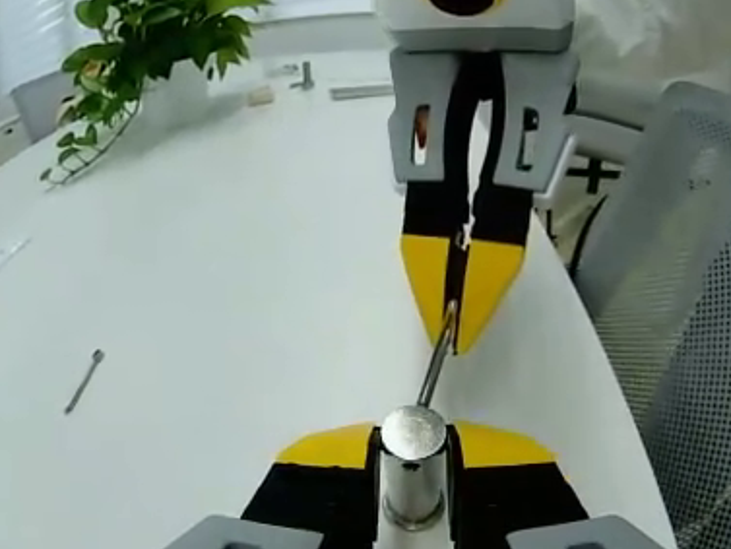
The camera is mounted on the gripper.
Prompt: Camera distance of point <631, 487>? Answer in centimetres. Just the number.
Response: 14

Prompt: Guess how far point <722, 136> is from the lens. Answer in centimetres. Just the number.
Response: 16

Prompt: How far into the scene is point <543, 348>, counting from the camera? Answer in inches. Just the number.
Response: 9

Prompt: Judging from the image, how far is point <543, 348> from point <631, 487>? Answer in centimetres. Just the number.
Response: 10

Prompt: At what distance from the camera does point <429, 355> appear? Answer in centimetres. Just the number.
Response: 23

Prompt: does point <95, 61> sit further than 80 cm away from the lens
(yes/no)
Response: no

